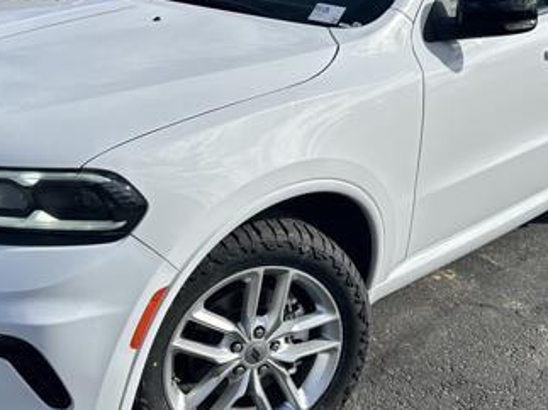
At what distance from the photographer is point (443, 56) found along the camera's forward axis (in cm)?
284

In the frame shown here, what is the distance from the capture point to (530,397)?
3050mm

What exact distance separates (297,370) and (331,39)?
110 centimetres

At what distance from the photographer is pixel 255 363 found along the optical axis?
2521 mm

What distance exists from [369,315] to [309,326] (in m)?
0.24

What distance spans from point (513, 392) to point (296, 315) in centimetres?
102

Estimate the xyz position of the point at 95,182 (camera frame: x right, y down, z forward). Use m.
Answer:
(-0.44, -0.06, 2.01)

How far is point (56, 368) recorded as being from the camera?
2.04 m

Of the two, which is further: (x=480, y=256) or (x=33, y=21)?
(x=480, y=256)

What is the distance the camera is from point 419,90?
274cm

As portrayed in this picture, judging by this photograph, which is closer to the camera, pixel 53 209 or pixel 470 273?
pixel 53 209

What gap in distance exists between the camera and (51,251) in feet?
6.55

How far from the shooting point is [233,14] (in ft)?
9.71

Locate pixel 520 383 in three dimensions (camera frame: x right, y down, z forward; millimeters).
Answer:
(946, 687, 3137)

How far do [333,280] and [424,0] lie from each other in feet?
3.45

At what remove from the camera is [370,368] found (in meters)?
3.21

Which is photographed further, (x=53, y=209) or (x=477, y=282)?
(x=477, y=282)

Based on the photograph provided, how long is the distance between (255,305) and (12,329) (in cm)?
74

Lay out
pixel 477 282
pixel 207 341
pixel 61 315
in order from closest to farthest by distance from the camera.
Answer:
pixel 61 315 → pixel 207 341 → pixel 477 282

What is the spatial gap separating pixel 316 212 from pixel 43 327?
103 cm

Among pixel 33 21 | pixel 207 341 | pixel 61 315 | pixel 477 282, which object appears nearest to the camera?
pixel 61 315

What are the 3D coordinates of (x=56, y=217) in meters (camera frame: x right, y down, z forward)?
(-0.54, 0.03, 2.03)

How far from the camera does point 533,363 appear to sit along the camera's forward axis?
129 inches
